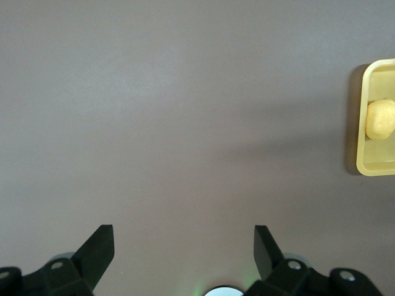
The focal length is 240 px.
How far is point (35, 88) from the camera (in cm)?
56.4
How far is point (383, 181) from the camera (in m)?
0.58
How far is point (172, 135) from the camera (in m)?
0.58
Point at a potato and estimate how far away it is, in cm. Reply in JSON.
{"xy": [380, 119], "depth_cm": 51.0}
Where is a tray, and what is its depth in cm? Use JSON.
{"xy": [362, 124], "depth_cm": 53.8}
